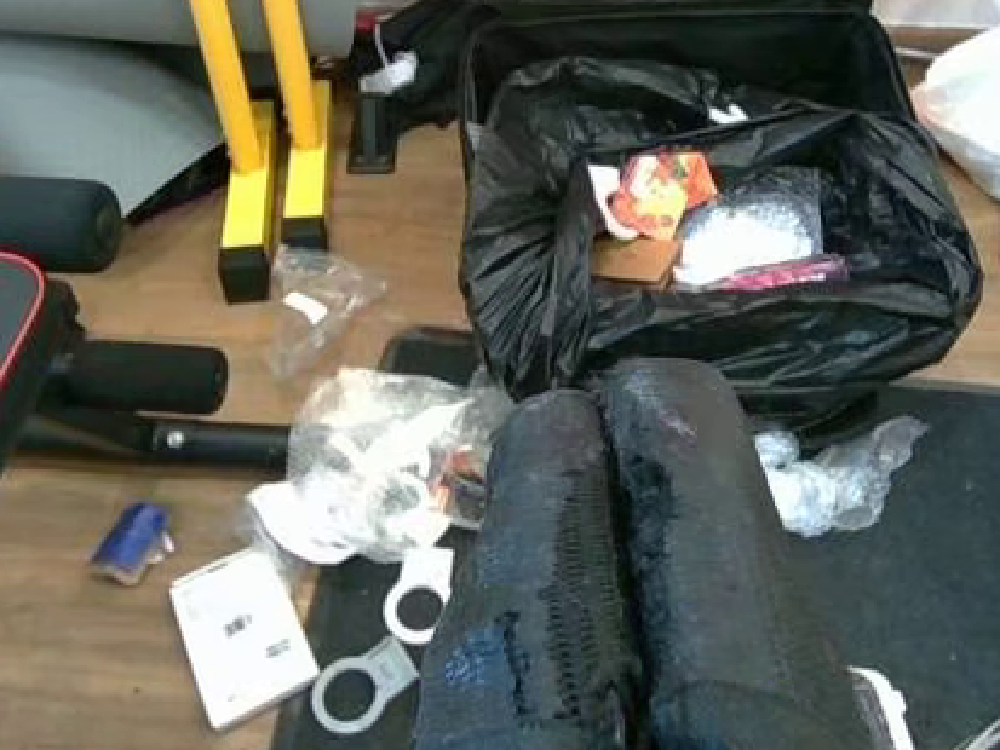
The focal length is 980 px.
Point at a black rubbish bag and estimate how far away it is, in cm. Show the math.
Pixel: (797, 349)
Edges: (468, 218), (977, 263)
Apparent size = √((977 − 468)² + (263 − 218)²) = 511 px
Real size ≈ 50.1 cm
Depth = focal length × real size / apparent size = 980 × 50.1 / 511 = 96.1 cm
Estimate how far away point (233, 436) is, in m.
0.97
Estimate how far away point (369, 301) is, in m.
1.16
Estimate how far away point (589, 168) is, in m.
1.08
